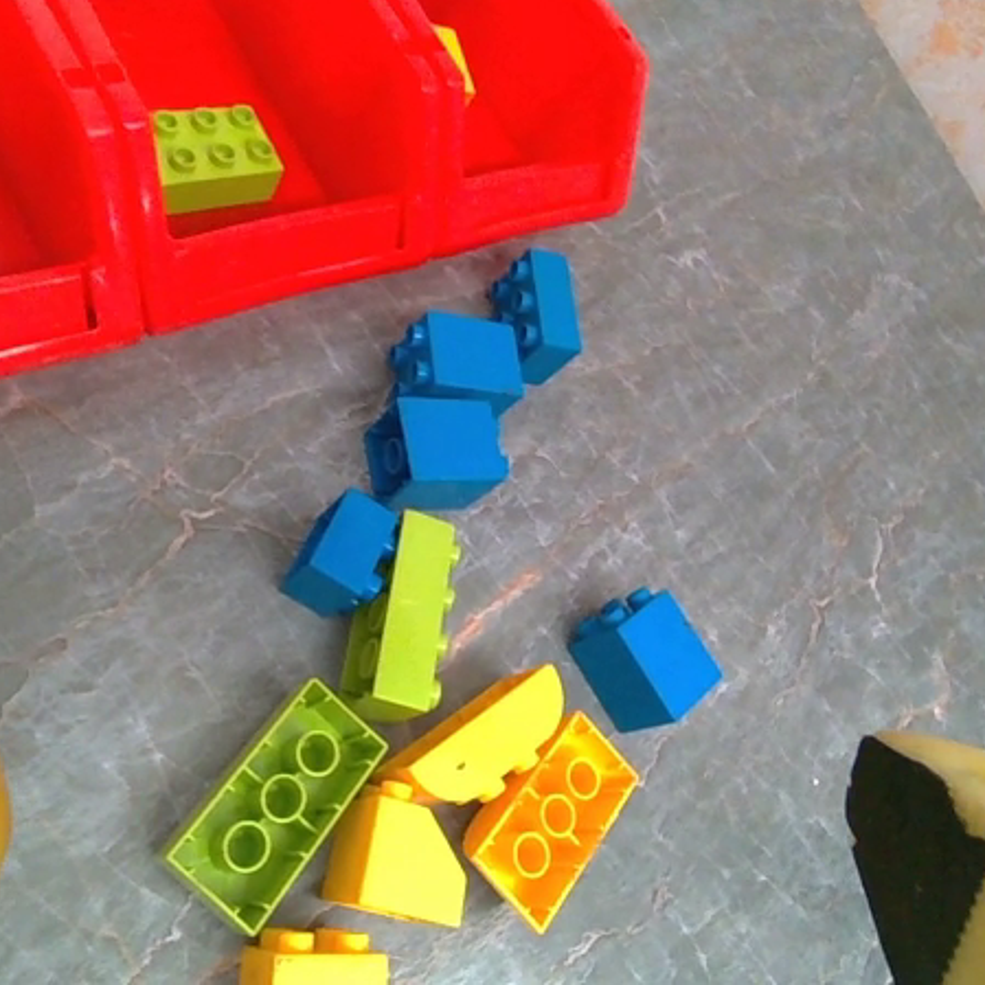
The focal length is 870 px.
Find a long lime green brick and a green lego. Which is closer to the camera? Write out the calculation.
Long lime green brick: pixel (253, 836), depth ≈ 24.0 cm
Green lego: pixel (218, 161), depth ≈ 31.6 cm
Depths: 24.0 < 31.6
Answer: long lime green brick
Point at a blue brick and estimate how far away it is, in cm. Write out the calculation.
Pixel: (336, 573)
Opposite edges: (316, 610), (379, 505)
Span in the image = sqrt((379 - 316)^2 + (610 - 505)^2) = 122 px
Real span ≈ 4.1 cm
Depth = focal length * real span / span in the image = 870 * 4.1 / 122 = 29.2 cm
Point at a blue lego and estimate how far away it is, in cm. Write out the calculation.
Pixel: (648, 665)
Opposite edges: (610, 604), (680, 718)
Span in the image = sqrt((680 - 610)^2 + (718 - 604)^2) = 134 px
Real span ≈ 4.6 cm
Depth = focal length * real span / span in the image = 870 * 4.6 / 134 = 29.9 cm
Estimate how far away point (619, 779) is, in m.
0.29
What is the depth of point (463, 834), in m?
0.28
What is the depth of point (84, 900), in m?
0.23
